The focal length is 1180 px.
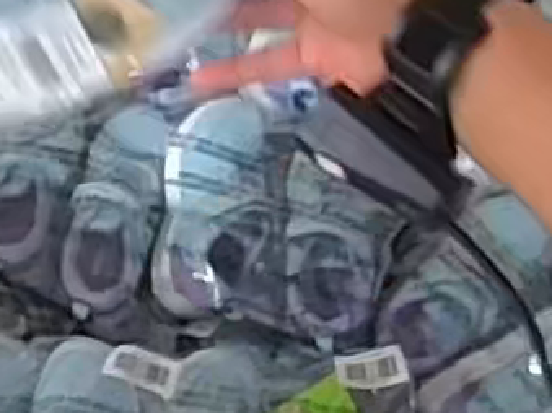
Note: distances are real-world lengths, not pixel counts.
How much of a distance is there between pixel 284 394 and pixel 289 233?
5.03 inches

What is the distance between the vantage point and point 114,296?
907 mm

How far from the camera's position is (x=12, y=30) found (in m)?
0.58

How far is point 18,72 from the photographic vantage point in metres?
0.59

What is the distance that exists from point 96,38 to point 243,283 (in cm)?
39.1

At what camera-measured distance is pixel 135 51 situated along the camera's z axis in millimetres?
576

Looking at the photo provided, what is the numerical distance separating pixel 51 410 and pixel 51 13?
33.5 centimetres

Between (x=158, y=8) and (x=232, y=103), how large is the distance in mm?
389

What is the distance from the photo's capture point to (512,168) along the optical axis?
17.83 inches

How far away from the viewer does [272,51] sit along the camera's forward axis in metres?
0.56

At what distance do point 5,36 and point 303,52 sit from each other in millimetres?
149

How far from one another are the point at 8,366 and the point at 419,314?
31.4 cm

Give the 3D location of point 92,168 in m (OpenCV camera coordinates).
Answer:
(-0.151, -0.031, 0.966)

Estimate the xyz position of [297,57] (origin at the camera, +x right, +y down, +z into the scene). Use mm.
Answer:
(10, -71, 568)

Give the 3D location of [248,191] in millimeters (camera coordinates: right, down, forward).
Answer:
(-22, -12, 928)

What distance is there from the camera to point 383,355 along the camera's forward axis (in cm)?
84.2

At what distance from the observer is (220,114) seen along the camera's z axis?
0.95m

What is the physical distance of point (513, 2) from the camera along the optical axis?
47.4cm
